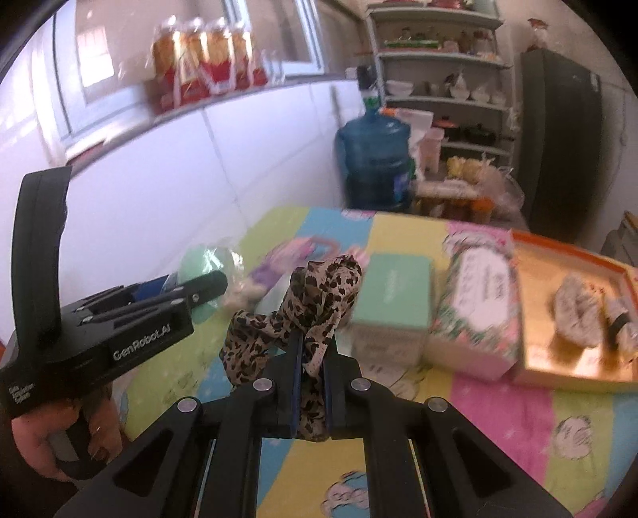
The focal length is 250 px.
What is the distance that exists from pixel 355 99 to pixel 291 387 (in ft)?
4.22

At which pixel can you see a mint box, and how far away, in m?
(392, 295), 0.204 m

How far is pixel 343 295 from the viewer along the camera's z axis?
0.11 meters

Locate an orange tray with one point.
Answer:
[530, 359]

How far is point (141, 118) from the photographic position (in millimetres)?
263

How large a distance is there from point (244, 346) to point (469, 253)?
9.48 inches

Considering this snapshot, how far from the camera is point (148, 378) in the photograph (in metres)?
0.26

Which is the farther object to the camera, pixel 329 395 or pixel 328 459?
pixel 328 459

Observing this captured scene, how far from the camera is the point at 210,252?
17.8 cm

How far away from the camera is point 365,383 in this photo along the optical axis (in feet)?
0.26

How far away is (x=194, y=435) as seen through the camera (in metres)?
0.06

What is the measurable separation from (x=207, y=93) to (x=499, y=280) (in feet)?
1.61

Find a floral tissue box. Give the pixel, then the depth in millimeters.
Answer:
(482, 307), 179 millimeters

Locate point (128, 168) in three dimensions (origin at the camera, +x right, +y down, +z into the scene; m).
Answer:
(-0.245, -0.137, 0.234)

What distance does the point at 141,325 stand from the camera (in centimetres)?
8.4

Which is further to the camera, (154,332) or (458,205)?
(458,205)

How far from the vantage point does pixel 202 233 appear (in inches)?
14.93

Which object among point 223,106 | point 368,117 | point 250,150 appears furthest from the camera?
point 368,117

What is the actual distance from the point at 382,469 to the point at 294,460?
0.588 feet

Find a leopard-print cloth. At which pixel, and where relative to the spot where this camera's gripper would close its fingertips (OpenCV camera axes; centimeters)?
(319,295), offset (0.1, -2.6, -1.7)

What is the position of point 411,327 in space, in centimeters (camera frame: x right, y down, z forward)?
(7.6, 4.3, 17.7)
